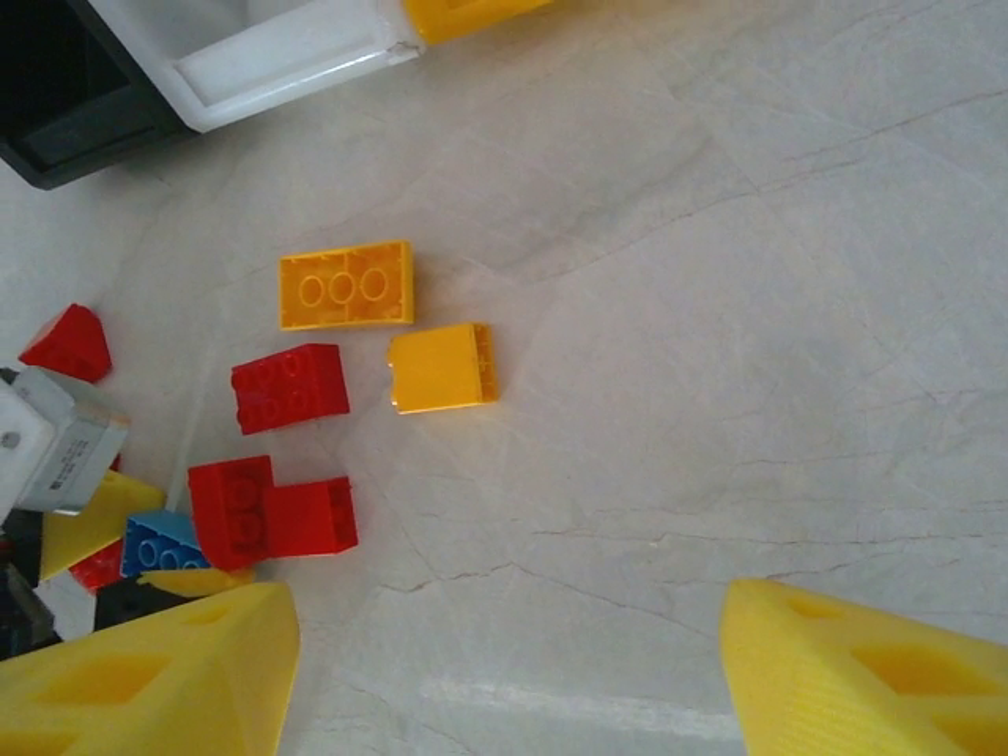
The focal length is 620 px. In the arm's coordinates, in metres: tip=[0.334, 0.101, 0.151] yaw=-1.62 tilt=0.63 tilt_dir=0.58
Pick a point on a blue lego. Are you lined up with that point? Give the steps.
Blue lego: at (159, 542)
Going straight down, the gripper lands at: (661, 490)
Gap right in the picture ≈ -0.239 m
Gap up in the picture ≈ -0.034 m
Picture right, in the arm's axes = (cos(yaw), sin(yaw)) = (cos(-1.62), sin(-1.62)) = (-0.049, -0.999)
Picture up, in the arm's axes = (-sin(yaw), cos(yaw)) = (0.999, -0.049)
Move = gap right * picture right + gap up * picture up = -0.239 * (-0.049, -0.999) + (-0.034) * (0.999, -0.049) = (-0.022, 0.240) m
Goal = tip + move = (0.334, 0.101) + (-0.022, 0.240) = (0.312, 0.341) m
Distance to move = sqrt((-0.022)^2 + 0.240^2) = 0.241 m
Lined up (within 0.02 m)? 0.241 >= 0.02, so no
